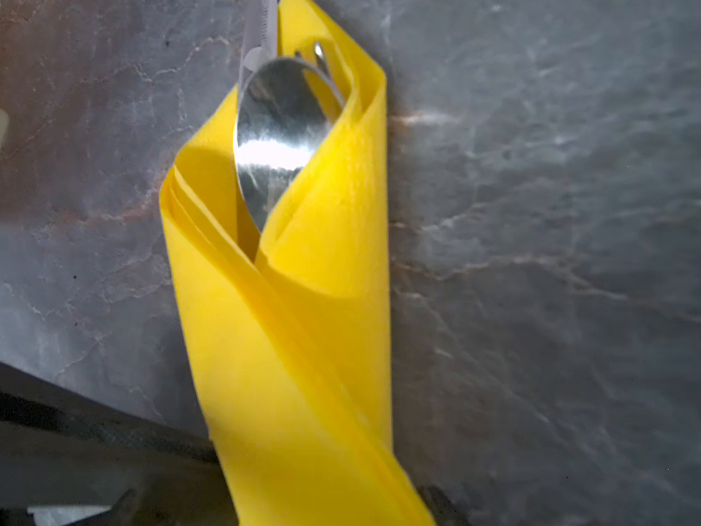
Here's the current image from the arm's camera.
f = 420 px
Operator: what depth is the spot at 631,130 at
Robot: 3.3 in
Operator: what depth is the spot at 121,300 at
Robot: 5.9 in
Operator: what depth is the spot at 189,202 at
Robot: 4.1 in
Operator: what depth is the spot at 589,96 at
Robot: 3.4 in
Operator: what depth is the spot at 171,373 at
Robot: 5.4 in
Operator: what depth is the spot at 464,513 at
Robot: 3.8 in
